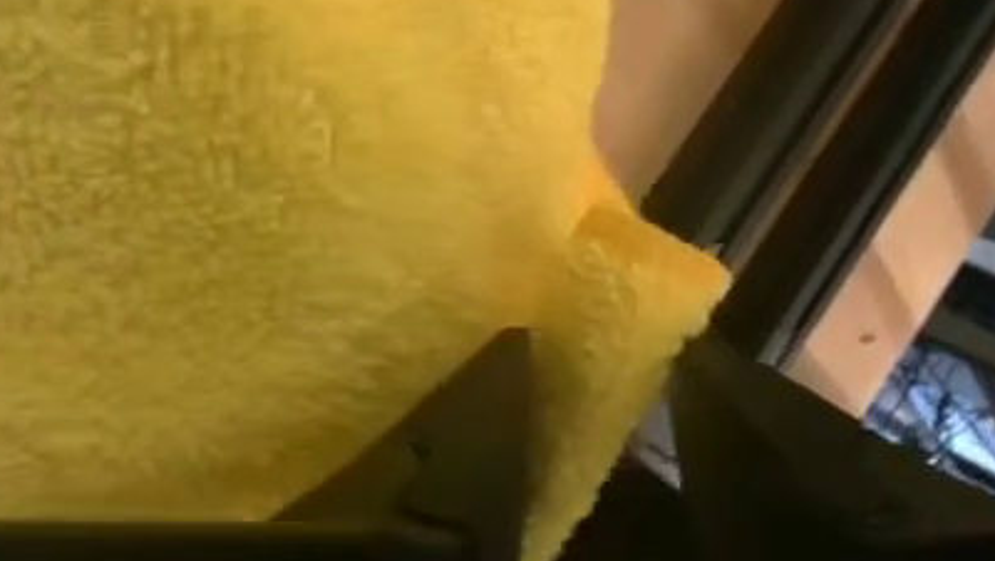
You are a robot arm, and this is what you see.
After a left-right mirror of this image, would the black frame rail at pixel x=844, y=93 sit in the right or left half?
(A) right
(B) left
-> (B)
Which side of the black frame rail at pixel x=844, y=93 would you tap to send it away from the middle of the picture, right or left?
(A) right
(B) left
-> (B)
